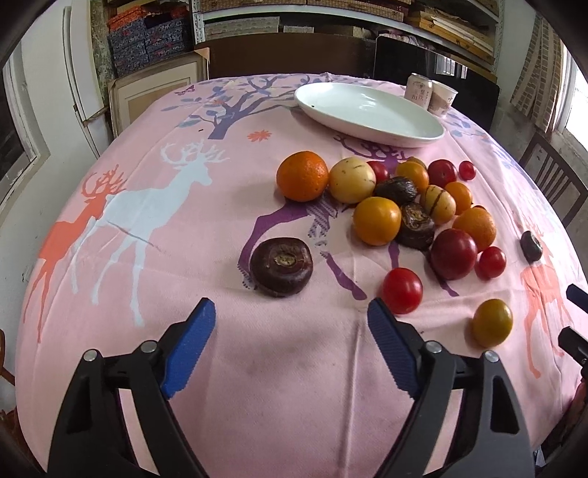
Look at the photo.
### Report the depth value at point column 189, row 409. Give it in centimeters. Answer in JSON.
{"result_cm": 9.6}

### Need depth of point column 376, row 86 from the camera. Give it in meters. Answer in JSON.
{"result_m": 0.487}

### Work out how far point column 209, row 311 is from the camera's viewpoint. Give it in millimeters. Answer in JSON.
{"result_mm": 114}

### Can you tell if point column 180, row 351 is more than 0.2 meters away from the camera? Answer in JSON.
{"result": false}

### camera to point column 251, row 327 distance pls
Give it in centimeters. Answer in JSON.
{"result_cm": 13.1}

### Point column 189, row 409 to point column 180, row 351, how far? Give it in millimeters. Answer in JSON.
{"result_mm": 61}

